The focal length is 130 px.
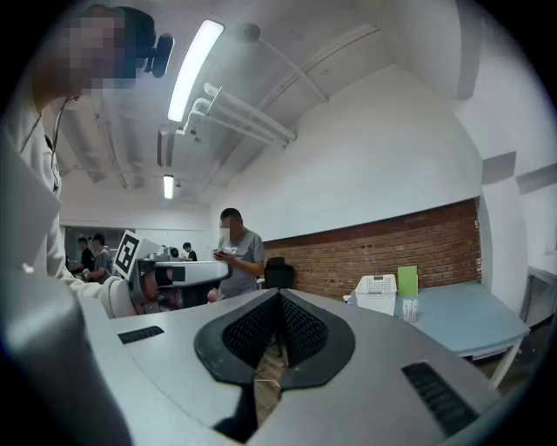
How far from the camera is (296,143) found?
1.681 meters

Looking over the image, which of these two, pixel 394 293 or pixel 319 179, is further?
pixel 319 179

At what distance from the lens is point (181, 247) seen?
345.3cm

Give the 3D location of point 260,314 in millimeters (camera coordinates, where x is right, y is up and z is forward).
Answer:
(-13, -64, 84)

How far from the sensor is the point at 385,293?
1.937 feet

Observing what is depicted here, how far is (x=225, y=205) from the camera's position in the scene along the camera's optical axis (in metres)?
3.297

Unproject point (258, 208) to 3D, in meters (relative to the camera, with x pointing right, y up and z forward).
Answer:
(-0.349, 0.267, 2.221)

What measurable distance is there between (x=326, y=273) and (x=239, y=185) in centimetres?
243.9

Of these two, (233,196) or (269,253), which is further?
(233,196)

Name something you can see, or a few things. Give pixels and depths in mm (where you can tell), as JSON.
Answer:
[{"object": "cups", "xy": [407, 309]}, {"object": "person", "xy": [234, 257]}, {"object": "basket", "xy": [376, 294], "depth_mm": 625}]

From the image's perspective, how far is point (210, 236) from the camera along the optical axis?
13.399 feet

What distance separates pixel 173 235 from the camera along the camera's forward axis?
337.9 centimetres

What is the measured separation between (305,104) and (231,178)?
2302 mm

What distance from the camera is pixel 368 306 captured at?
2.125 ft

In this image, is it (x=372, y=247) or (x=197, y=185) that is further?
(x=197, y=185)

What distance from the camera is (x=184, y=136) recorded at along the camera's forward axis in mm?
1329

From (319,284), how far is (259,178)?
1930 millimetres

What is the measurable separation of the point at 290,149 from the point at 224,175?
73.26 inches
